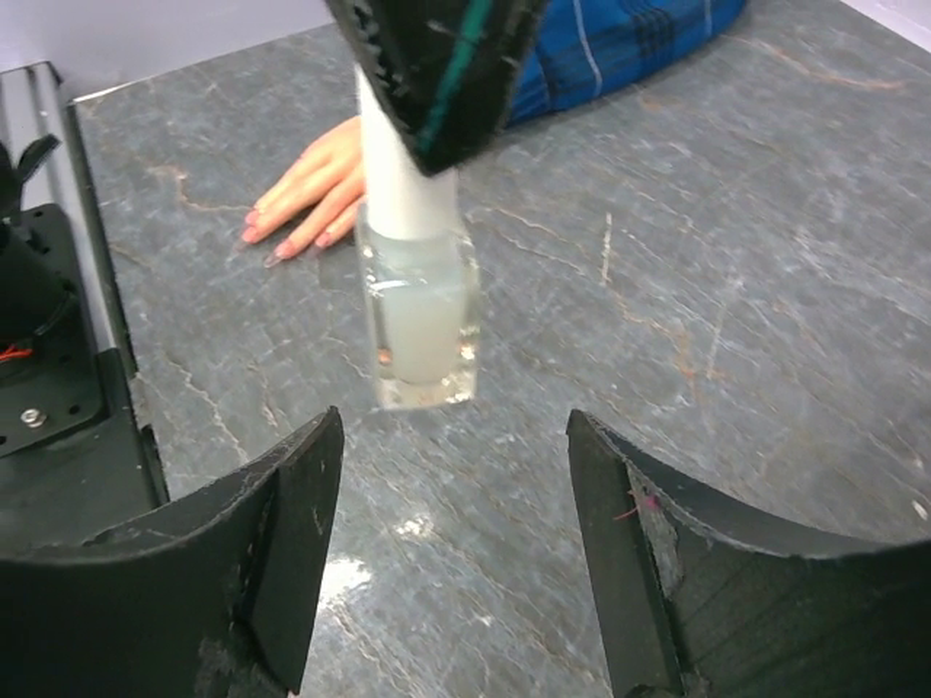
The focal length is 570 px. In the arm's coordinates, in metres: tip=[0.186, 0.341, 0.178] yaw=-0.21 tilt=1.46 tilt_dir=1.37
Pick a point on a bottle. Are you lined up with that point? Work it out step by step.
Bottle: pixel (418, 327)
Going straight down, the gripper lands at: (455, 429)
Error right in the image ~ -0.005 m
Error up in the image ~ -0.004 m
Image right, in the arm's axes = (cos(yaw), sin(yaw)) = (cos(-0.21), sin(-0.21)) = (0.978, -0.208)
Image up, in the arm's axes = (-sin(yaw), cos(yaw)) = (0.208, 0.978)
Move = error right * image right + error up * image up = -0.005 * (0.978, -0.208) + (-0.004) * (0.208, 0.978) = (-0.006, -0.003) m
New position = tip + move = (0.186, 0.341) + (-0.006, -0.003) = (0.180, 0.338) m
Distance to move = sqrt((-0.006)**2 + (-0.003)**2) = 0.007 m
Lined up (within 0.02 m)? 0.007 < 0.02, so yes
